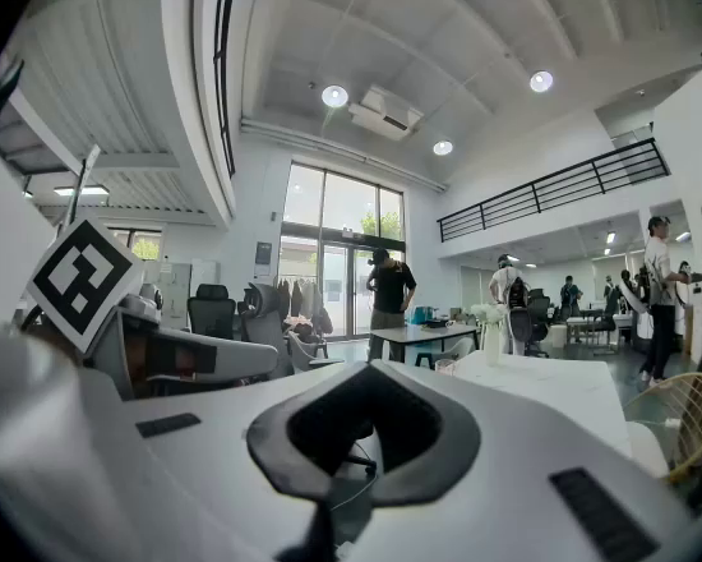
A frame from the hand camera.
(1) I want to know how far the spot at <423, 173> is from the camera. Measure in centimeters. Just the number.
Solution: 538.8
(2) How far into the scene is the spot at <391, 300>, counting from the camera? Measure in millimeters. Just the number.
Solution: 2275
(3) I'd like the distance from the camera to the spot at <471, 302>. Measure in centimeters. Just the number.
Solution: 596.2
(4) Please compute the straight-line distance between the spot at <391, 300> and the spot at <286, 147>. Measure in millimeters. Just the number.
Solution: 4391
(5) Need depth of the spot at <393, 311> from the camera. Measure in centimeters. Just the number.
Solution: 228.6
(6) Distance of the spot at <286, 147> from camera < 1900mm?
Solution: no
